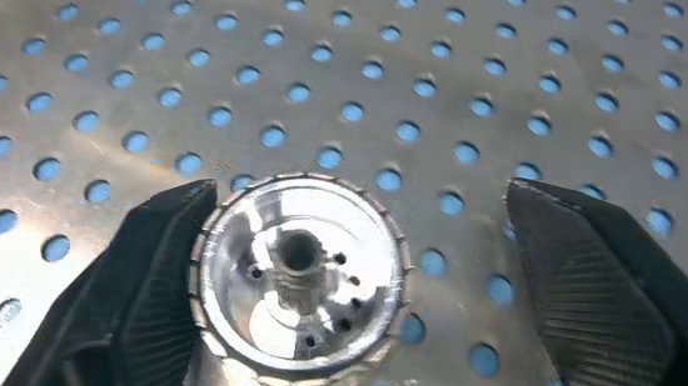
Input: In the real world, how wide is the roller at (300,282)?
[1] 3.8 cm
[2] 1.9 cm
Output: 1
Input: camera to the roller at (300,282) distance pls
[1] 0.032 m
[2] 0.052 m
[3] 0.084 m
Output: 3
